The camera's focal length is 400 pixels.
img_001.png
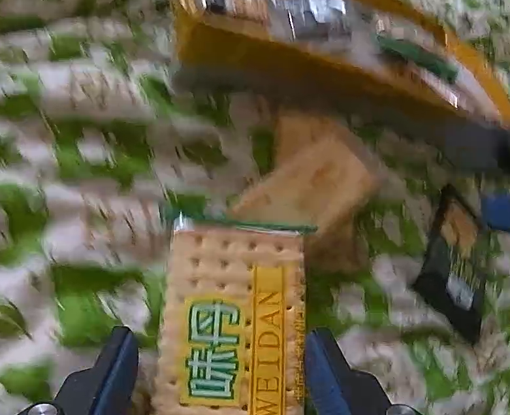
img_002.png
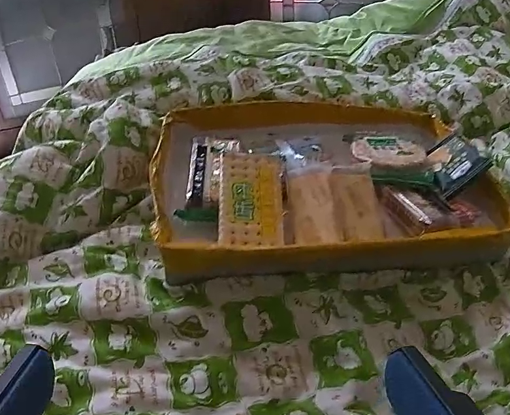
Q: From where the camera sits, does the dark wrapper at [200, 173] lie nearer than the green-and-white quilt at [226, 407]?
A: No
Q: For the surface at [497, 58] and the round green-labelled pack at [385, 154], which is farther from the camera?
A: The surface at [497, 58]
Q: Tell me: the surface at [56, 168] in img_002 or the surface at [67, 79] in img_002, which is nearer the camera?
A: The surface at [56, 168] in img_002
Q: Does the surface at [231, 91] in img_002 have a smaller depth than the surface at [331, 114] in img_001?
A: No
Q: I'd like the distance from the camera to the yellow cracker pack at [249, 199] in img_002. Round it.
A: 30 cm
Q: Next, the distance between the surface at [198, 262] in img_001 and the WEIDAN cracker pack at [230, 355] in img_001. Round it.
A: 3 cm
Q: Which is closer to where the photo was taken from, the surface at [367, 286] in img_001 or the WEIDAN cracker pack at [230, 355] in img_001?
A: The WEIDAN cracker pack at [230, 355] in img_001
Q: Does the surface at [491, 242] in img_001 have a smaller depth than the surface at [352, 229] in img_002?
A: Yes
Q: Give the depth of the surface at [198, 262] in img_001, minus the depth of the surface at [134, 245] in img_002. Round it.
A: -18 cm
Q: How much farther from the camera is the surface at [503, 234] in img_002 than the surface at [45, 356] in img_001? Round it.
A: 17 cm
